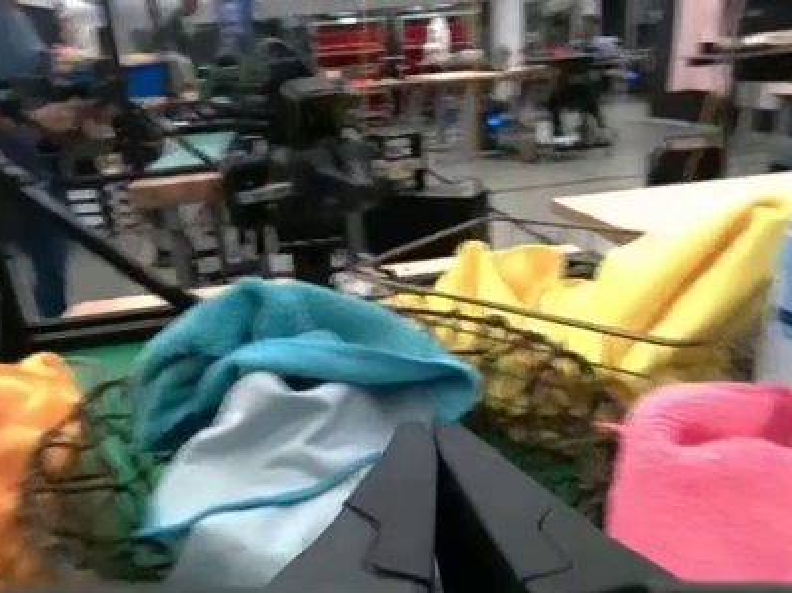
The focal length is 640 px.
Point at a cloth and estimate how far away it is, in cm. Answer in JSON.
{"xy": [293, 443], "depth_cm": 33.5}
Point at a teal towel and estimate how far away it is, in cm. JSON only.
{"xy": [293, 329], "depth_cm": 36.3}
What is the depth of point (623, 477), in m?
0.255
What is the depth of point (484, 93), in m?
5.345
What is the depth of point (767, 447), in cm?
26.9
